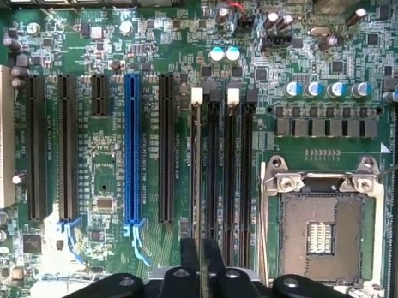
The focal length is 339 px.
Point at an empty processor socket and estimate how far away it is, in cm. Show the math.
Pixel: (319, 237)
Edge pixels: (281, 236), (361, 239)
Span in pixels = sqrt((361 - 281)^2 + (239 - 236)^2) = 80 px
Physical span: about 4.9 cm
Distance = focal length * physical span / span in pixels = 339 * 4.9 / 80 = 20.8 cm
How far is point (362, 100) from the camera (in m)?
0.20
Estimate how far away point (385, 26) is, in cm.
20.1
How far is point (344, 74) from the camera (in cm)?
20.4
